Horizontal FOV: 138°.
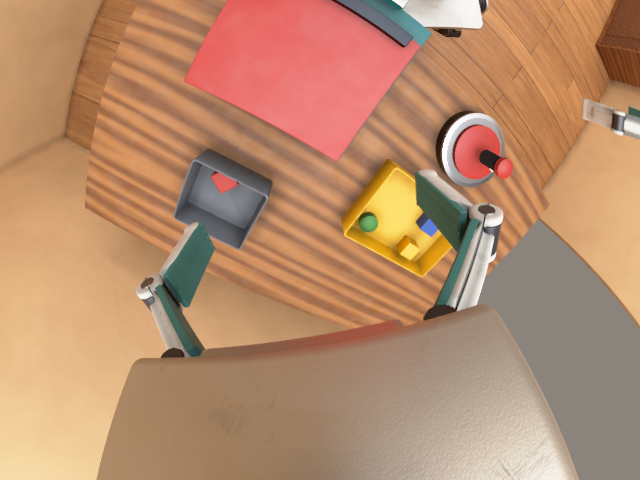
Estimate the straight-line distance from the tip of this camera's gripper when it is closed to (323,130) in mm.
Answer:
288

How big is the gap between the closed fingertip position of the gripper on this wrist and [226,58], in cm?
34.0

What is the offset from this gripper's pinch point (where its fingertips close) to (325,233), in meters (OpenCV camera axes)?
(0.022, 0.002, 0.524)

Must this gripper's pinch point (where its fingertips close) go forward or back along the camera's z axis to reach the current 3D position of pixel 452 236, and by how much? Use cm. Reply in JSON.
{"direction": "back", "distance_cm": 4.6}

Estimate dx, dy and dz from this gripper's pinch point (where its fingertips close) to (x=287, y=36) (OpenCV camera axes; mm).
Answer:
(-42, -290, 149)

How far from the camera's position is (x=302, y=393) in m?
0.044

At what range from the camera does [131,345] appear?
0.719 m

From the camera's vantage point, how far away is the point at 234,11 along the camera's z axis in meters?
0.288

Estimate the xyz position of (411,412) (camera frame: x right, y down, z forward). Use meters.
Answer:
(0.015, 0.029, 0.036)

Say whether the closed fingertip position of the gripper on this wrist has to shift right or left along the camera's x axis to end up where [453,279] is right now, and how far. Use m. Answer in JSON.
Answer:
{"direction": "right", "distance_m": 0.052}

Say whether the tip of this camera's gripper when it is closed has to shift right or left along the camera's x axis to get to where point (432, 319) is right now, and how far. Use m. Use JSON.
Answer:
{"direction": "right", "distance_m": 0.032}

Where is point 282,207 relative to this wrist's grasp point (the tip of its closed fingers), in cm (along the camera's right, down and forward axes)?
(-8.5, -6.1, 47.6)

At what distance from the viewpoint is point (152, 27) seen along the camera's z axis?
0.370 m

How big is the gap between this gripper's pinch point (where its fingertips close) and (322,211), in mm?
490

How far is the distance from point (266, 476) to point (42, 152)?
1994mm

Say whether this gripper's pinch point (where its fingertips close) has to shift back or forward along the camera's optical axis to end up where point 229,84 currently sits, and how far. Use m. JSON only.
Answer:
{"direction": "forward", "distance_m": 0.186}

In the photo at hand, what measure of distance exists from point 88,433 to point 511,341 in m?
0.963

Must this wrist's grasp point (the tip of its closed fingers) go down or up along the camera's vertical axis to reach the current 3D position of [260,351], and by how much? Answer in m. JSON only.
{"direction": "down", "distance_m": 0.046}

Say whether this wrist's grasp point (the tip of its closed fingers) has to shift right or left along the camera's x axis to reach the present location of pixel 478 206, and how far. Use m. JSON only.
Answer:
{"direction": "right", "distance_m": 0.082}

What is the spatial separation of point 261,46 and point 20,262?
1.173 m
